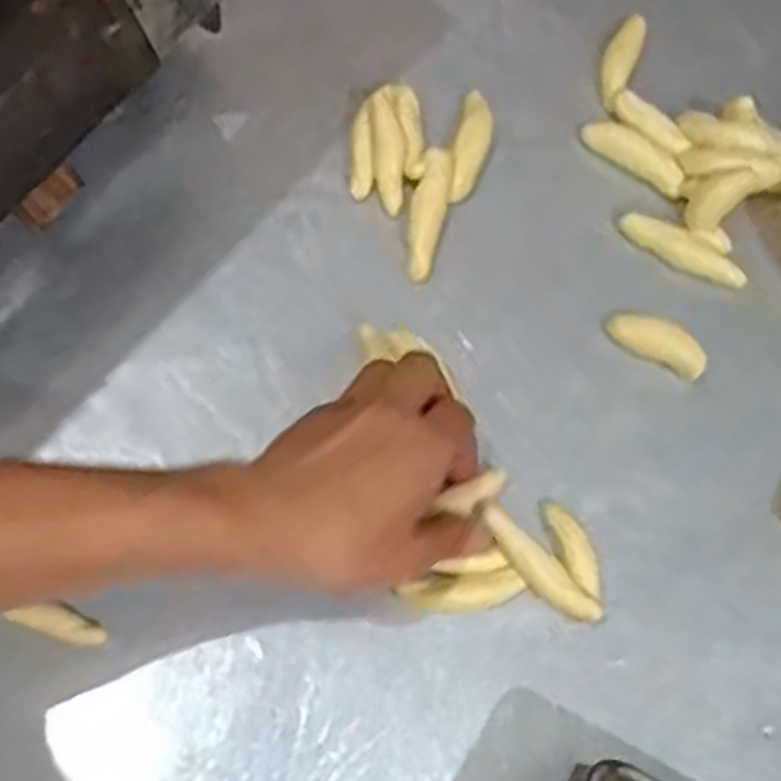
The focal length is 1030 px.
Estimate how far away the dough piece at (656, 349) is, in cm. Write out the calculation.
Edges: (609, 317), (707, 365)
Real size ≈ 6.1 cm
Size in pixels = √((707 - 609)² + (365 - 317)²) = 109 px
Distance = focal length × real size / size in pixels = 1030 × 6.1 / 109 = 57.6 cm
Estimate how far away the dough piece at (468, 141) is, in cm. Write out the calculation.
Edges: (482, 95), (449, 203)
Real size ≈ 6.6 cm
Size in pixels = √((482 - 449)² + (203 - 95)²) = 113 px
Distance = focal length × real size / size in pixels = 1030 × 6.6 / 113 = 60.2 cm
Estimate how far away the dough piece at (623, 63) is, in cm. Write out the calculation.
Edges: (642, 16), (602, 106)
Real size ≈ 5.8 cm
Size in pixels = √((642 - 602)² + (106 - 16)²) = 98 px
Distance = focal length × real size / size in pixels = 1030 × 5.8 / 98 = 61.0 cm
